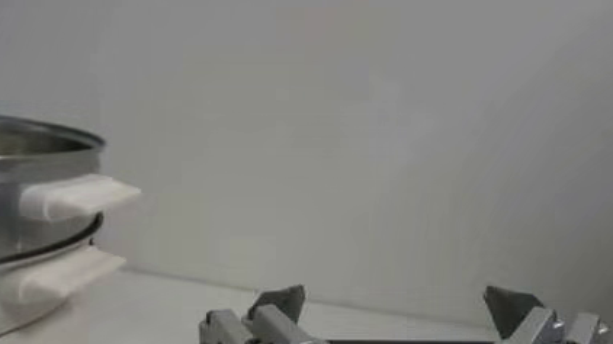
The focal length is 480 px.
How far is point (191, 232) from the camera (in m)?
0.691
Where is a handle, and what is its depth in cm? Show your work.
Pixel: (80, 196)
Edge pixels: (19, 208), (132, 187)
Size in pixels = sqrt((132 - 19)**2 + (208 - 187)**2) = 115 px
Real size ~ 8.2 cm
Depth = focal length * real size / size in pixels = 480 * 8.2 / 115 = 34.2 cm
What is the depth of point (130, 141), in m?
0.680
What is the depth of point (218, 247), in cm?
69.2
